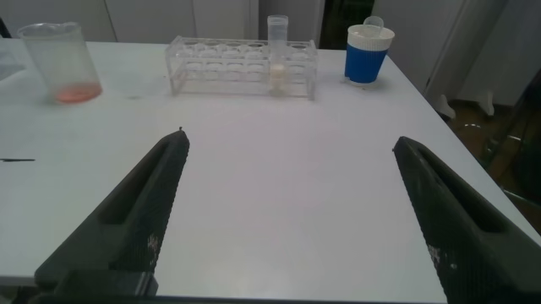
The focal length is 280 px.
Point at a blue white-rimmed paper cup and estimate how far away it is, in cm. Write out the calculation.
Location: (367, 49)
Endpoints: (347, 53), (384, 57)
Apparent size = sqrt((384 - 347)^2 + (57 - 53)^2) = 37 px
True size ≈ 6.2 cm
Depth = focal length * true size / apparent size = 280 * 6.2 / 37 = 46.9 cm
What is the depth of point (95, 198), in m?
0.29
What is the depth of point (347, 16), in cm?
272.6
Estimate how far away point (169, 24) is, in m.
1.29
